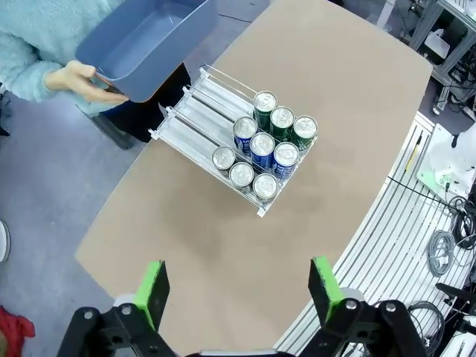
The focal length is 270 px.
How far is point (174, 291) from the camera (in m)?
0.638
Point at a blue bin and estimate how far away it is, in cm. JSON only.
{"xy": [137, 46], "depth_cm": 51.3}
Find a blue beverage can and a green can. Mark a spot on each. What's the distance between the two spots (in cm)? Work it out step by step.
Blue beverage can: pixel (262, 145), depth ≈ 54.3 cm
Green can: pixel (305, 128), depth ≈ 54.2 cm
Gap in the image plane ≈ 9.9 cm
Depth gap = 54.3 - 54.2 = 0.1 cm
Straight-line distance = √(gap in the image plane² + depth gap²) = √(9.9² + 0.1²) = 9.9 cm
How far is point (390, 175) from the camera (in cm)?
77.7
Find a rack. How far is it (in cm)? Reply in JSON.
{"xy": [197, 126], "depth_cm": 71.3}
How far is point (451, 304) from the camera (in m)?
0.631
